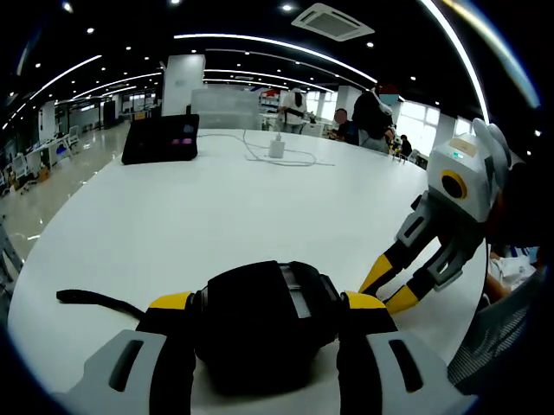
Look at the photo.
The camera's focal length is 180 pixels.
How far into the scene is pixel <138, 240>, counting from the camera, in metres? That's 0.186 m.
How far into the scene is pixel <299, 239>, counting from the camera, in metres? That's 0.241 m.
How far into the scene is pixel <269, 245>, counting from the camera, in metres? That's 0.223 m.
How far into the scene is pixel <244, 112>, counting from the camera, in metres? That's 1.055 m.
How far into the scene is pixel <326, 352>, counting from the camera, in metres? That's 0.118 m.
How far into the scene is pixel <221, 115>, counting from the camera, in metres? That's 0.999 m.
